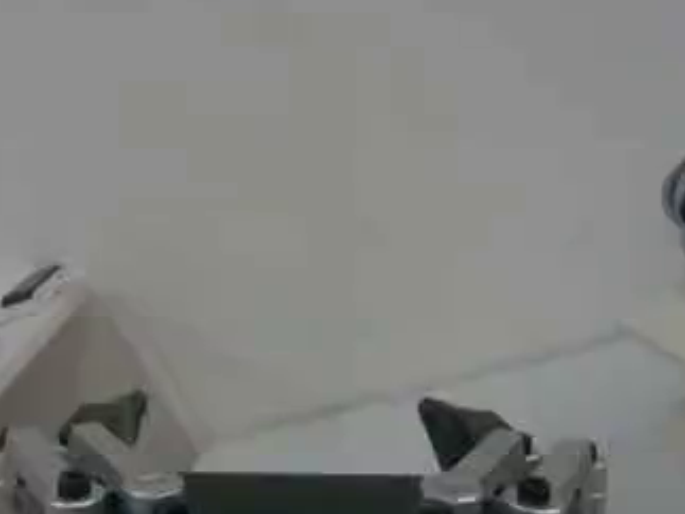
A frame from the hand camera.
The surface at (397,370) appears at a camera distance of 70.9 centimeters.
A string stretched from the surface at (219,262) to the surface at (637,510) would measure 40.1 centimeters.
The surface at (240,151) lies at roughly 65.2 centimeters from the camera.
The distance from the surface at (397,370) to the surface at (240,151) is 26.4 centimeters.
